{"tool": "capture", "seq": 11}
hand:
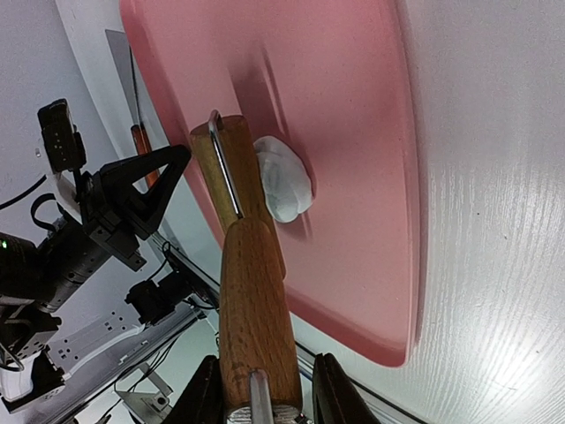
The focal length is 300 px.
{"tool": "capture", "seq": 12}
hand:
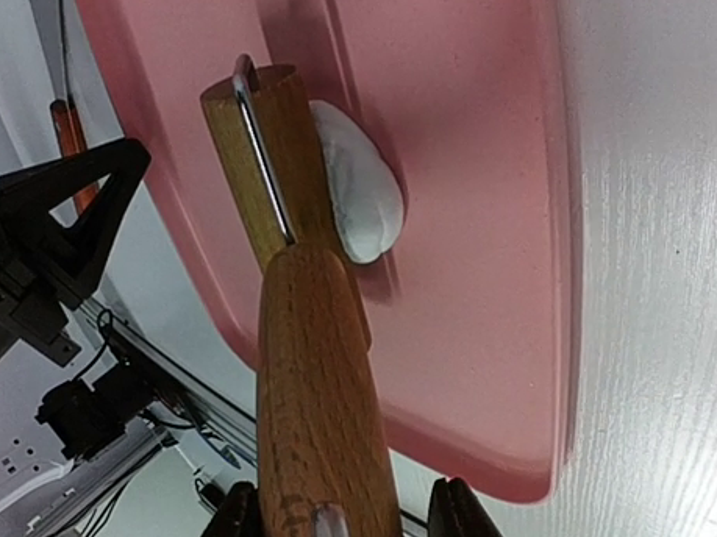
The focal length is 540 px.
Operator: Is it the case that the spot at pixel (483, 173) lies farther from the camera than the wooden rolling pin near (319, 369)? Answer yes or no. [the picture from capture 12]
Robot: yes
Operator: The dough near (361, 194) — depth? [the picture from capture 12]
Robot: about 15.1 cm
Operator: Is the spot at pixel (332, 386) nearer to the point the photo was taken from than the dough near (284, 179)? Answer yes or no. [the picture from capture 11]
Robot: yes
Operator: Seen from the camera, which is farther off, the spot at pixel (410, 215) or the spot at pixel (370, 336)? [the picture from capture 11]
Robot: the spot at pixel (370, 336)
